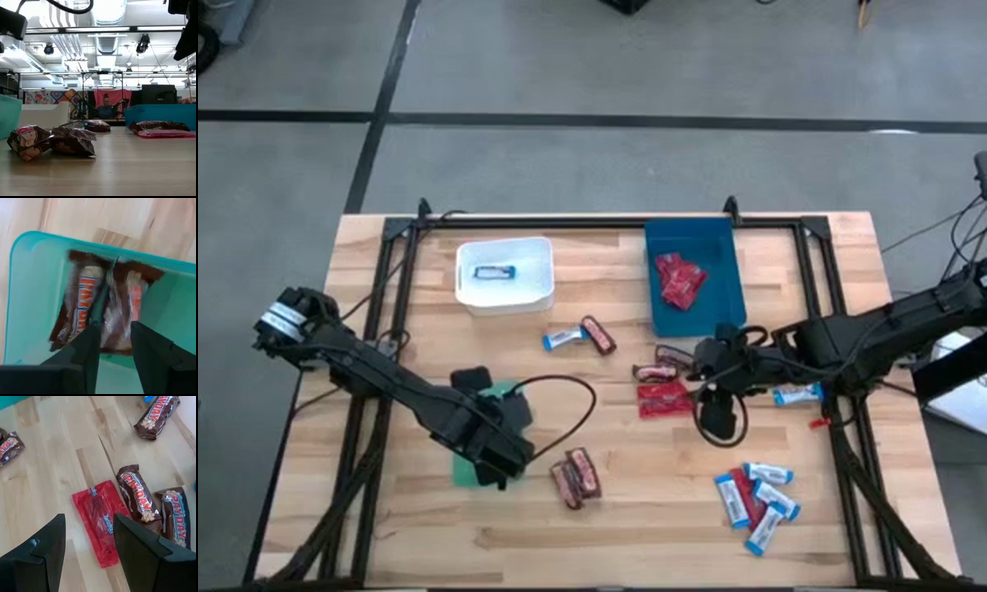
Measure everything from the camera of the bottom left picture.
Forward distance along the gripper's axis, fingertips to the flat red packet at pixel column 98, row 521, in centimetres? Tell me briefly. -> 11.9 centimeters in the pointing direction.
If the gripper were to line up with the flat red packet at pixel column 98, row 521, would it shift left or right? Tell me briefly. -> Right.
